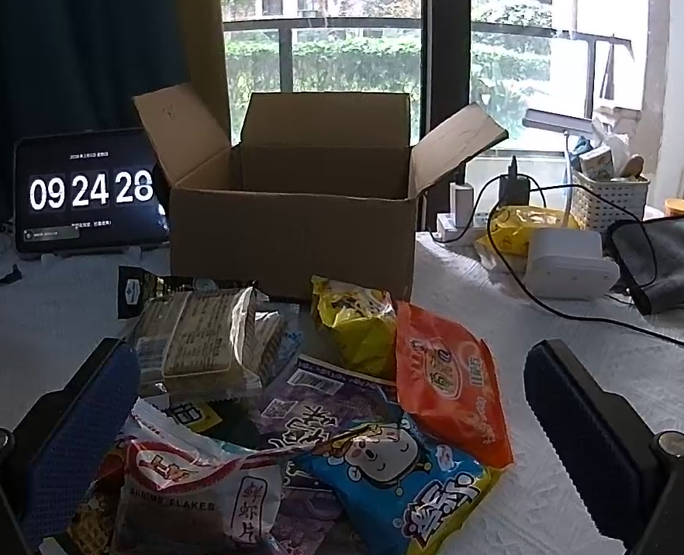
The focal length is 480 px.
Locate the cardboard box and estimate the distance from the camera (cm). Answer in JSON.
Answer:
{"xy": [295, 215], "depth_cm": 48.3}

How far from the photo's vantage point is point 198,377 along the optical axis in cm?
27.6

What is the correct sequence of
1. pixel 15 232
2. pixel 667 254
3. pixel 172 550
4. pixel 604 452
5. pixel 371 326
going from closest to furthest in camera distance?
1. pixel 604 452
2. pixel 172 550
3. pixel 371 326
4. pixel 667 254
5. pixel 15 232

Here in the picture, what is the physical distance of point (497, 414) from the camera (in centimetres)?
34.6

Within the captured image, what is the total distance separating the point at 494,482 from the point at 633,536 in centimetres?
25.0

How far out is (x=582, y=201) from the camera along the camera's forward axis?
59.9 cm

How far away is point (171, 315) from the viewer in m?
0.327

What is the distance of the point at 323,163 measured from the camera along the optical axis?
69.7cm

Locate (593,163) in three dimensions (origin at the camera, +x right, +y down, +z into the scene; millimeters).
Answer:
(339, -142, 563)

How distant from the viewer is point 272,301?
0.534 meters

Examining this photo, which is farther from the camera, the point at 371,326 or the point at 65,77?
the point at 65,77

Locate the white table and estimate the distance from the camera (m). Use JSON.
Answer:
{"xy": [554, 518], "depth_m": 0.269}

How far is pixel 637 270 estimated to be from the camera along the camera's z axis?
49.7cm

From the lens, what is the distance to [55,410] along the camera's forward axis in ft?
0.254

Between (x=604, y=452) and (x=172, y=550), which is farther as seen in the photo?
(x=172, y=550)

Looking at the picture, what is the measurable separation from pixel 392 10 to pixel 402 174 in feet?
1.010

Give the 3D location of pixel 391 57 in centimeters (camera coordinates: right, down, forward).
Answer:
(9.0, -38.6, 77.9)

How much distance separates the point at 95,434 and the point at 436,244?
632mm

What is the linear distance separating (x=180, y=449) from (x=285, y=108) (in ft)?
1.970
